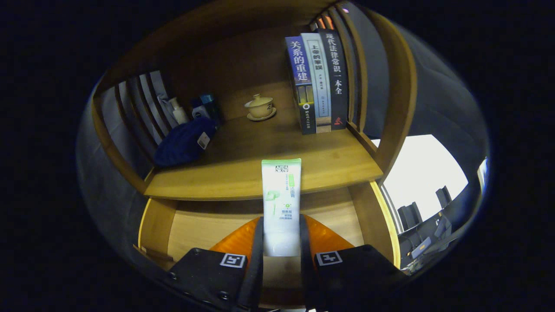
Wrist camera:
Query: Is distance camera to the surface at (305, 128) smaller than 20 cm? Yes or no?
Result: No
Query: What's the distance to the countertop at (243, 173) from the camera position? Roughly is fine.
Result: Approximately 0.23 m
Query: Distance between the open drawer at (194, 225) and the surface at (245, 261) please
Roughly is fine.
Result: Approximately 0.34 m
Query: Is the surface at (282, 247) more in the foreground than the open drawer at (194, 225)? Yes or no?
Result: Yes
